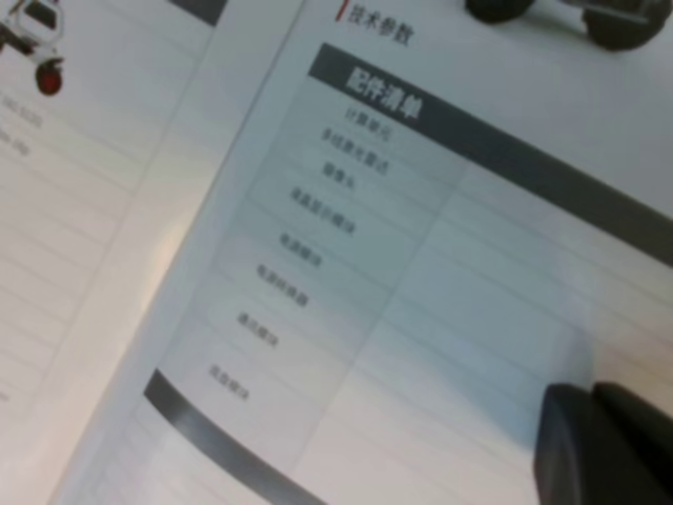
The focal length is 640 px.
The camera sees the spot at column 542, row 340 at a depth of 130 mm.
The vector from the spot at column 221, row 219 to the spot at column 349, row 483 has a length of 66 mm.
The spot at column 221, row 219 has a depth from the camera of 148 mm.
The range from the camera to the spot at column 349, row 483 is 140 mm.
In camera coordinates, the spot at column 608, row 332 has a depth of 127 mm.
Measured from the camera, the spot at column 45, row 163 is 159 mm away.
